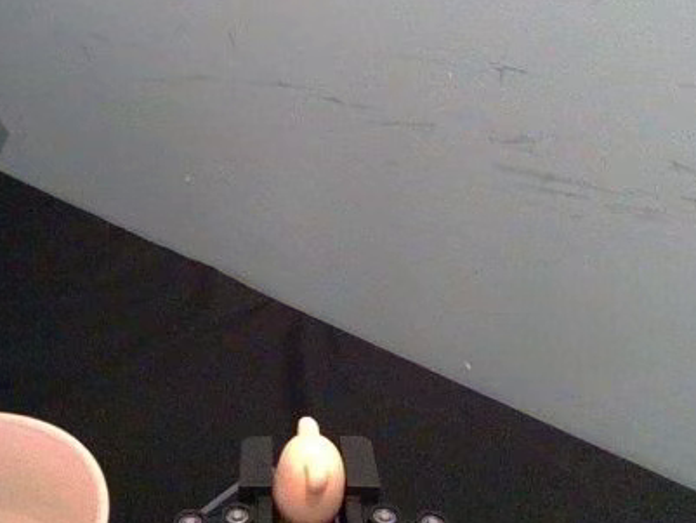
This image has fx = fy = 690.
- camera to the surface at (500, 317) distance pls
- I'd say 47.6 cm.
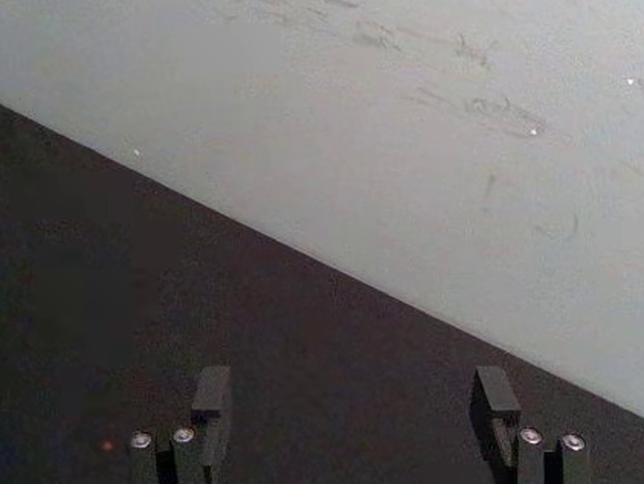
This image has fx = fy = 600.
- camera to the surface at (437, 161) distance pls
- I'd say 40.7 cm.
